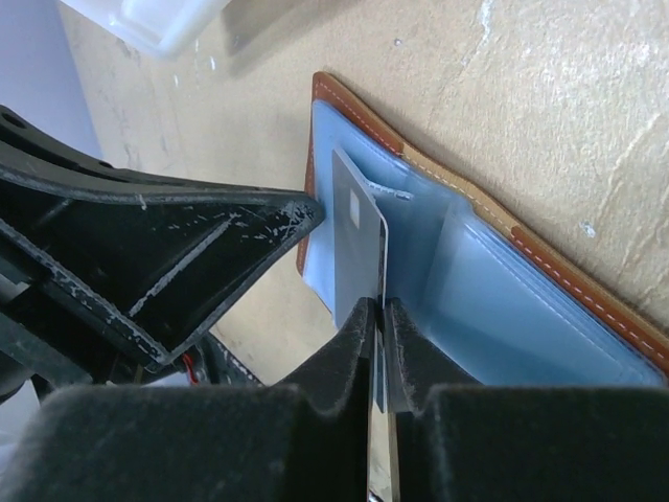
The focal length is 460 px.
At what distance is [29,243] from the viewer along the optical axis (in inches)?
5.81

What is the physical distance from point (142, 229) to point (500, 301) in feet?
0.398

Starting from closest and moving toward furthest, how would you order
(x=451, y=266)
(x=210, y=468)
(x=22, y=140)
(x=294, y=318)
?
(x=210, y=468) → (x=451, y=266) → (x=22, y=140) → (x=294, y=318)

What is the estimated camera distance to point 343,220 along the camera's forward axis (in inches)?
6.51

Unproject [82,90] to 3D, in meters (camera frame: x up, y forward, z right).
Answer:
(0.226, 0.682, -0.354)

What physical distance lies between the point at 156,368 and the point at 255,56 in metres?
0.142

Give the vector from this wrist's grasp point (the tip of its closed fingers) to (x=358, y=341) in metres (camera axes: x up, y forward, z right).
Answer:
(-0.003, -0.047, -0.010)

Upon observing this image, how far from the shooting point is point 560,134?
0.102 m

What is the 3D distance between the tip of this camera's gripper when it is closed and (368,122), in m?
0.061

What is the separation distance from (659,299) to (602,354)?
0.018m

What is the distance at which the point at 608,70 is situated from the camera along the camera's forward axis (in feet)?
0.291

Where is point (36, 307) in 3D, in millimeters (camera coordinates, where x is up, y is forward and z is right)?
(-18, 151, -93)

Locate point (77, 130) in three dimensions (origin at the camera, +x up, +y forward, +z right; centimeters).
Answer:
(17.3, 69.2, -36.5)

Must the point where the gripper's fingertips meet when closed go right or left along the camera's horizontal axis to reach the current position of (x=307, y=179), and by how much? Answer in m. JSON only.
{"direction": "left", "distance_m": 0.026}

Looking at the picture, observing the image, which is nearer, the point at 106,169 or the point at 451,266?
the point at 451,266

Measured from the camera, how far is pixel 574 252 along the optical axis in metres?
0.107

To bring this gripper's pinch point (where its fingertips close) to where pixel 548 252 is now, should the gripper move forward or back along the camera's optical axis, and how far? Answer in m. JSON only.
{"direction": "back", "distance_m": 0.039}

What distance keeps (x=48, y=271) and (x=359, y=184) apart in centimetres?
10.0

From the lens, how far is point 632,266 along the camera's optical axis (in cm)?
9.5

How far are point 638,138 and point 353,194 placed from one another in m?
0.084

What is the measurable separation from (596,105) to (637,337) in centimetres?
5.3

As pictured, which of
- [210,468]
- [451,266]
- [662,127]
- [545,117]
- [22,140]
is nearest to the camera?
[210,468]

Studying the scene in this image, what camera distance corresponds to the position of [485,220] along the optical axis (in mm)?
124

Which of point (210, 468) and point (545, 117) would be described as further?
point (545, 117)

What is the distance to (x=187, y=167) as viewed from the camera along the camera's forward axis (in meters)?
0.355

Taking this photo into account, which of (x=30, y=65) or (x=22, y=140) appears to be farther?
(x=30, y=65)

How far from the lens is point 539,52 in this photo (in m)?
0.100
